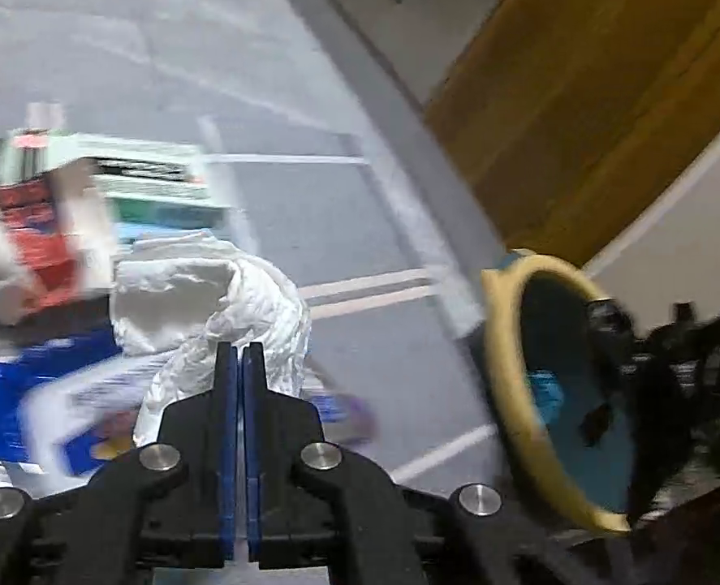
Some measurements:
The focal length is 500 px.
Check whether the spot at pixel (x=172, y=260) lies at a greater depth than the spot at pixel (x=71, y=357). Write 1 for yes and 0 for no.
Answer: 0
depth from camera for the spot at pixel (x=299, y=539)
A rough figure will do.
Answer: The camera is separated from the spot at pixel (x=299, y=539) by 7 cm.
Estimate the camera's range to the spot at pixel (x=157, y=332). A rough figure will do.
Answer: The estimated depth of the spot at pixel (x=157, y=332) from the camera is 14 cm.
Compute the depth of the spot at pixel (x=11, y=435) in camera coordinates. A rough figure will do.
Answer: Looking through the camera, the spot at pixel (x=11, y=435) is about 15 cm away.
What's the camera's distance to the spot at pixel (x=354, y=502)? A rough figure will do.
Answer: The distance between the lens and the spot at pixel (x=354, y=502) is 7 cm.
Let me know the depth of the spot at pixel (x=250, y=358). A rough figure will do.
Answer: From the lens, the spot at pixel (x=250, y=358) is about 11 cm away.
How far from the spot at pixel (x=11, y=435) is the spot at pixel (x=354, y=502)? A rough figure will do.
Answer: Straight-line distance, the spot at pixel (x=354, y=502) to the spot at pixel (x=11, y=435): 15 cm.
